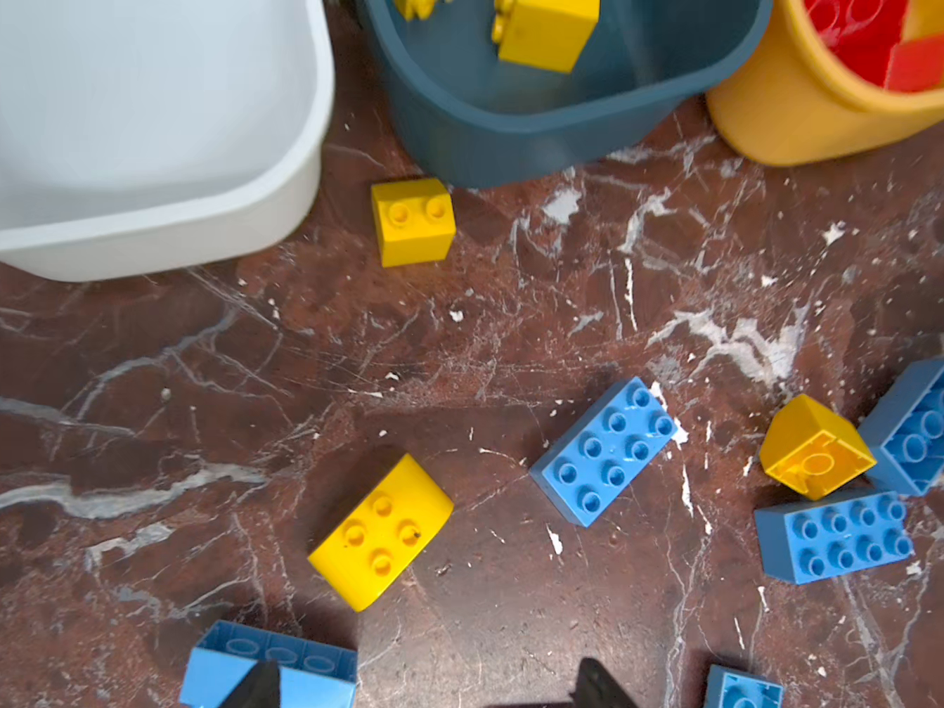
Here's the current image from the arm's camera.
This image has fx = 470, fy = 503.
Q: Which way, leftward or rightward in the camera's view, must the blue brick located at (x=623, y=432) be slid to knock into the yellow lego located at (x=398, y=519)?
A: leftward
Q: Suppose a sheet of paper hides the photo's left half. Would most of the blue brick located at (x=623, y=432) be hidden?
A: no
